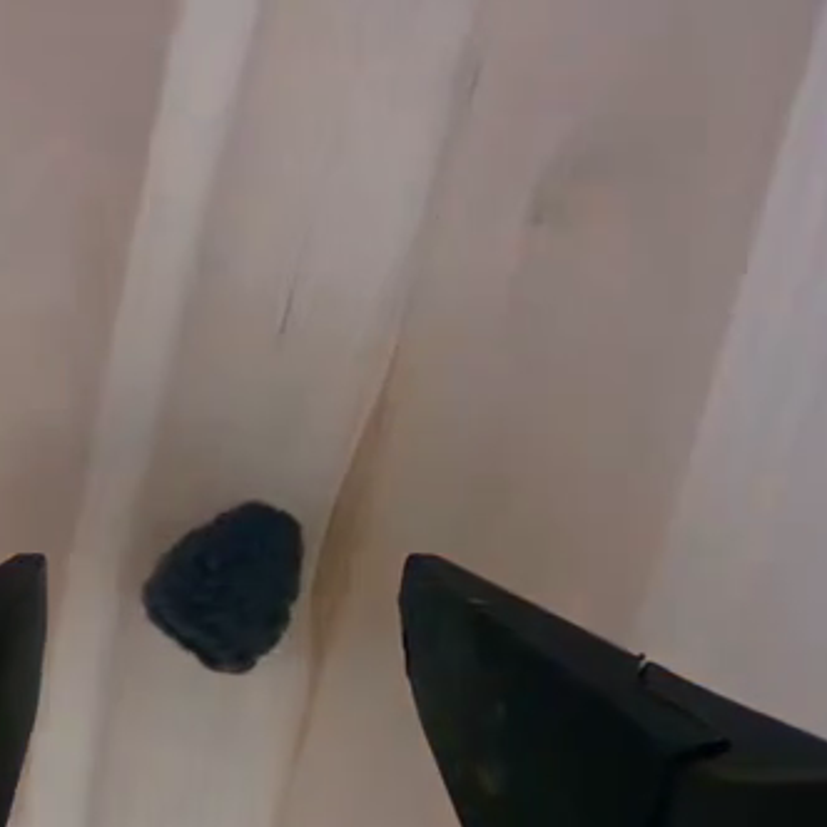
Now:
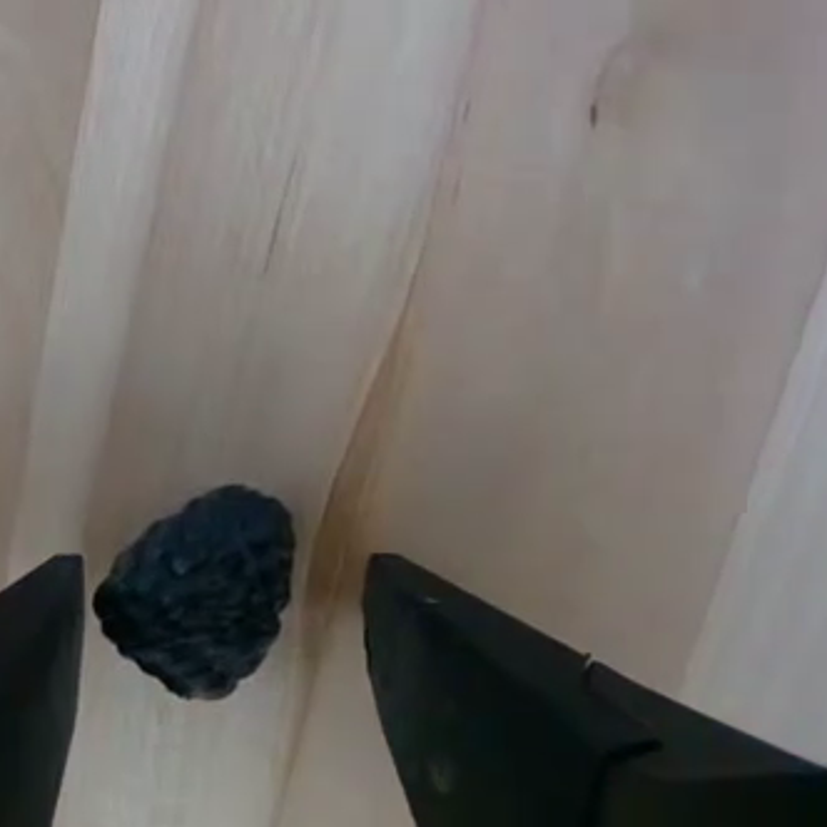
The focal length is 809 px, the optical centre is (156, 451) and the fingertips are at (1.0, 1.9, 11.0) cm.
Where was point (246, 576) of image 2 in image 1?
[263, 574]
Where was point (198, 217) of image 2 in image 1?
[226, 292]
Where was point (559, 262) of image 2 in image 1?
[512, 331]
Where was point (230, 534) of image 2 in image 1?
[251, 540]
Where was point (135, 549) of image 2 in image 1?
[174, 550]
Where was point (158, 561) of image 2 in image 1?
[192, 560]
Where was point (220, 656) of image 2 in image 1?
[243, 635]
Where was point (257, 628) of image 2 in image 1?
[274, 615]
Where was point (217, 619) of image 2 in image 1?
[240, 606]
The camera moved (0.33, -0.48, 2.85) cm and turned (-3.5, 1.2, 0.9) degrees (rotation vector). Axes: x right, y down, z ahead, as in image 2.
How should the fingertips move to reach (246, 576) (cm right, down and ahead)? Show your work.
In image 1: (263, 574)
Lens distortion: small
Corrected for the turn = (263, 574) rotated by (3.5, -1.2, -0.9) degrees = (247, 522)
Shift in y = 522 - 576 = -54 px
Pixels from centre = 522 - 451 = 71 px
Depth = (focal length · move down - pixels from centre · move ahead) / shift = (809 · (-0.48) - 71 · 2.85) / (-54) = (-388.32 - 202.35) / (-54) = -590.67 / (-54) = 10.9 cm
Right of the camera = (x - centre x) · depth / focal length = (246 - 156) · 10.9 / 809 = 1.2 cm
Down from the camera = (y - centre y) · depth / focal length = (576 - 451) · 10.9 / 809 = 1.7 cm
Offset = (right, down, depth) - fingertips = (1.2, 1.7, 10.9) - (1.0, 1.9, 11.0) = (0.2, -0.2, -0.1) cm
Between the fingers? yes
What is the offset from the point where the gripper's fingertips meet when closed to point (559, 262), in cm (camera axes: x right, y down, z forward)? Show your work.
In image 1: (512, 331)
Lens distortion: small
Corrected for the turn = (512, 331) rotated by (3.5, -1.2, -0.9) degrees = (493, 276)
Shift in x = 493 - 559 = -66 px
Pixels from centre = 493 - 156 = 337 px
Depth = (focal length · move right - pixels from centre · move ahead) / shift = (809 · 0.33 - 337 · 2.85) / (-66) = (266.97 - 960.45) / (-66) = -693.48 / (-66) = 10.5 cm
Right of the camera = (x - centre x) · depth / focal length = (559 - 156) · 10.5 / 809 = 5.2 cm
Down from the camera = (y - centre y) · depth / focal length = (262 - 451) · 10.5 / 809 = -2.5 cm
Offset = (right, down, depth) - fingertips = (5.2, -2.5, 10.5) - (1.0, 1.9, 11.0) = (4.2, -4.4, -0.5) cm
Between the fingers? no
